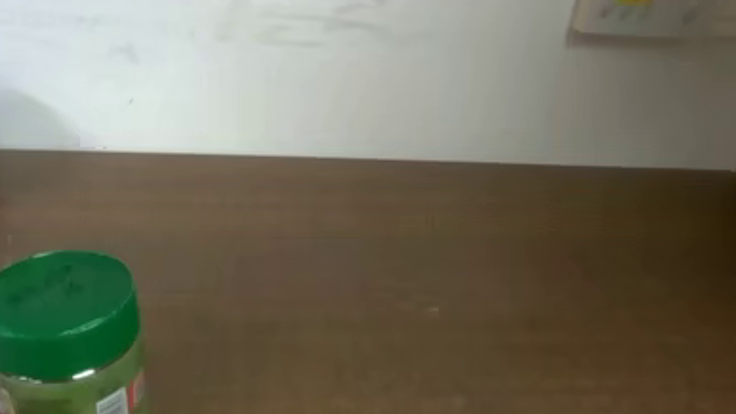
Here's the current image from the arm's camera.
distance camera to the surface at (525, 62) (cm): 63.4
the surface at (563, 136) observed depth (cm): 68.2
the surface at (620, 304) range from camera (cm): 46.2
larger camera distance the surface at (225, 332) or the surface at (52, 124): surface at (52, 124)
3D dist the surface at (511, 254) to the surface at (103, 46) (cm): 40.3
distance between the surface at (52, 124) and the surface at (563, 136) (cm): 52.1
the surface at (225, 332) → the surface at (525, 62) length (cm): 41.7
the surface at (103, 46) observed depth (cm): 54.8
